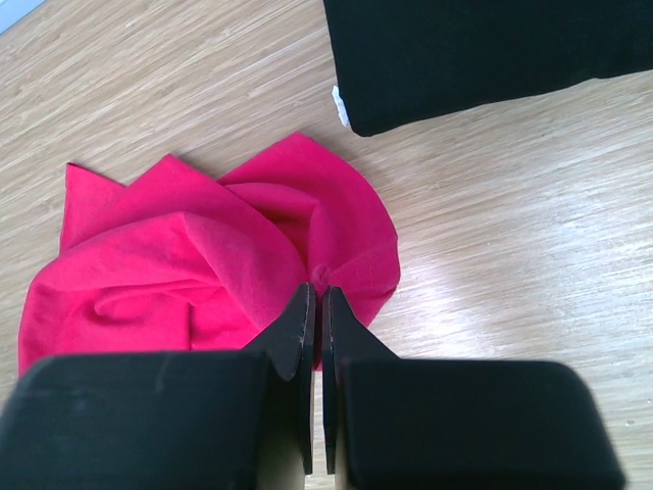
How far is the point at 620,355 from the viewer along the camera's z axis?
0.258 metres

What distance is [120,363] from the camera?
0.035m

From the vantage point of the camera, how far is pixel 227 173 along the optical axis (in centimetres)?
32.4

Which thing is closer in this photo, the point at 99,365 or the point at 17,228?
the point at 99,365

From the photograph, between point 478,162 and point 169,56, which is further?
point 169,56

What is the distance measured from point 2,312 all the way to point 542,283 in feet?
1.766

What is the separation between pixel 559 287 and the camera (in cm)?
26.2

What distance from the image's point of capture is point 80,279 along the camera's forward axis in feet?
1.139

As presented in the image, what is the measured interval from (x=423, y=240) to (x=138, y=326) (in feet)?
0.867

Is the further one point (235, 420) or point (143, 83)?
point (143, 83)

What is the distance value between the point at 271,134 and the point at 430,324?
0.186 metres

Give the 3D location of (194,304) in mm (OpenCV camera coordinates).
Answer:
(-115, 52, 342)

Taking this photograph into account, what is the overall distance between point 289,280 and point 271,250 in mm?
26

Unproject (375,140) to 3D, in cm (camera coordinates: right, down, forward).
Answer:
(3.4, -7.4, 28.3)

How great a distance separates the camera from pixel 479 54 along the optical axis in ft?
0.713

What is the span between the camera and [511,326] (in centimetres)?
27.6

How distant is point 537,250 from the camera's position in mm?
263
